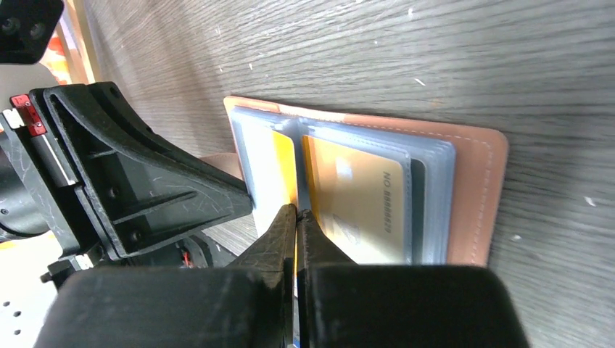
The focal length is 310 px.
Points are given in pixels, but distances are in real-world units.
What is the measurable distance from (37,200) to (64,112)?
0.156 feet

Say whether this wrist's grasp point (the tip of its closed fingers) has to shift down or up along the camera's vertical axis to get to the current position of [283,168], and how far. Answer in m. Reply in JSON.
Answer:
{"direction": "up", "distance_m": 0.023}

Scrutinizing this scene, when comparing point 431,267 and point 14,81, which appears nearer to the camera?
point 431,267

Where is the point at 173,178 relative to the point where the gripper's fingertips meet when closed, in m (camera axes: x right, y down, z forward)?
(-0.075, -0.018, 0.037)

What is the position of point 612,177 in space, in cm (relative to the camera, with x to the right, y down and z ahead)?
(7.5, 0.0, 7.6)

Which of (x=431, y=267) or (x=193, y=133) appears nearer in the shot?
(x=431, y=267)

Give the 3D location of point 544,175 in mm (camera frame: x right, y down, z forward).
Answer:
(67, -1, 86)

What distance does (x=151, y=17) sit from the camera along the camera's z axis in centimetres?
24.3

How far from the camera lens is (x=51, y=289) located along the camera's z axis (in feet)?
1.136

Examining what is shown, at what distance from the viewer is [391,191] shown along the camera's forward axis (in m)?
0.120

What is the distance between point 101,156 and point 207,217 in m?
0.069

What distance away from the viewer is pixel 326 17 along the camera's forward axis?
4.74 inches

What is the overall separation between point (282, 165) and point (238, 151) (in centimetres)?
4.7

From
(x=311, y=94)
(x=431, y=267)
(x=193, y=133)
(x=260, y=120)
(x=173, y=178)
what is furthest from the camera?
(x=193, y=133)

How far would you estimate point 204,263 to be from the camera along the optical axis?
38.8cm

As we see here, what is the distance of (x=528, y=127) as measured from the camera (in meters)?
0.085

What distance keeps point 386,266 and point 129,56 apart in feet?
1.207

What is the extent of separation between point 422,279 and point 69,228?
0.191 m

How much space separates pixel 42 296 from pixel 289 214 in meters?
0.368

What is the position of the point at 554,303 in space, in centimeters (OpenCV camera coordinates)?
(7.9, 4.0, 9.8)

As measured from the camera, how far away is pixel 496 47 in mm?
83

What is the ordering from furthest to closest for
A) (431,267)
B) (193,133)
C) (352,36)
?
(193,133), (352,36), (431,267)

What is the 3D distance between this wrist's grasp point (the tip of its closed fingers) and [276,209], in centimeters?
3.2

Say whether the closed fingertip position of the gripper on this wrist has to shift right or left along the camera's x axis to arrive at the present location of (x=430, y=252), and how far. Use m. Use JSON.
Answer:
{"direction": "right", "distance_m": 0.051}

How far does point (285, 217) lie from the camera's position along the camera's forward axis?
126 mm

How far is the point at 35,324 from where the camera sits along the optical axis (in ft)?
1.087

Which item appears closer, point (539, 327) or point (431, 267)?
point (431, 267)
